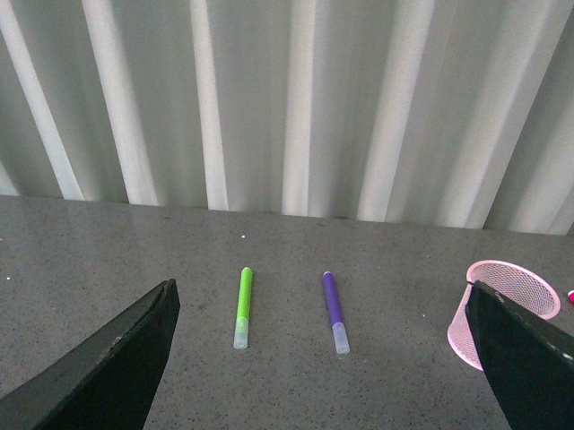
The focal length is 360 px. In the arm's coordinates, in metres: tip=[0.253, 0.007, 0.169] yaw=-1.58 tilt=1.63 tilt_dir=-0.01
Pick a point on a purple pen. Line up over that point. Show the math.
Purple pen: pixel (342, 342)
Going straight down, the gripper lands: below the picture
Offset right in the picture: about 0.065 m
Offset up in the picture: about 0.237 m
Picture right, in the arm's axes = (cos(yaw), sin(yaw)) = (cos(-1.58), sin(-1.58)) = (-0.009, -1.000)
Picture up, in the arm's axes = (-sin(yaw), cos(yaw)) = (1.000, -0.009)
Move = offset right * picture right + offset up * picture up = 0.065 * (-0.009, -1.000) + 0.237 * (1.000, -0.009) = (0.236, -0.067) m
Target = tip + move = (0.253, 0.007) + (0.236, -0.067) = (0.489, -0.060) m
Length of the move = sqrt(0.236^2 + (-0.067)^2) = 0.245 m
Already lined up (within 0.02 m)? 0.245 >= 0.02, so no
